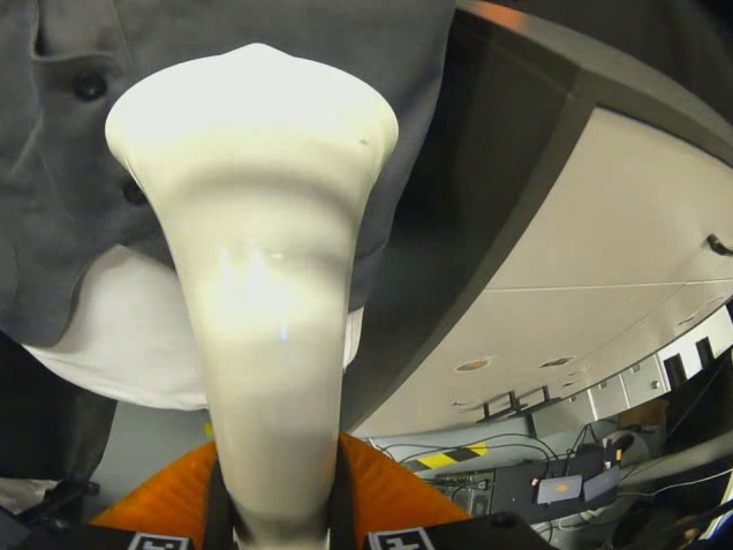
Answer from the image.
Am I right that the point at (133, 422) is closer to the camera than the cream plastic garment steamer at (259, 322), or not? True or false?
False.
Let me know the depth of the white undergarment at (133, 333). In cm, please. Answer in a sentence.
From the lens, the white undergarment at (133, 333) is about 24.6 cm away.
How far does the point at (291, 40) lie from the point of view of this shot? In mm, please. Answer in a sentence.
The z-distance from the camera to the point at (291, 40) is 134 mm.
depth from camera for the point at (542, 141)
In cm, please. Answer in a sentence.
Relative to the camera, the point at (542, 141) sits at a depth of 13.7 cm.
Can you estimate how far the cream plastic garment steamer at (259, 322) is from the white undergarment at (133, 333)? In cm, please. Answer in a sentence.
The 3D distance between the white undergarment at (133, 333) and the cream plastic garment steamer at (259, 322) comes to 21.4 cm.
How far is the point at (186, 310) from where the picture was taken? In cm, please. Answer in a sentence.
The distance between the lens and the point at (186, 310) is 24.2 cm.
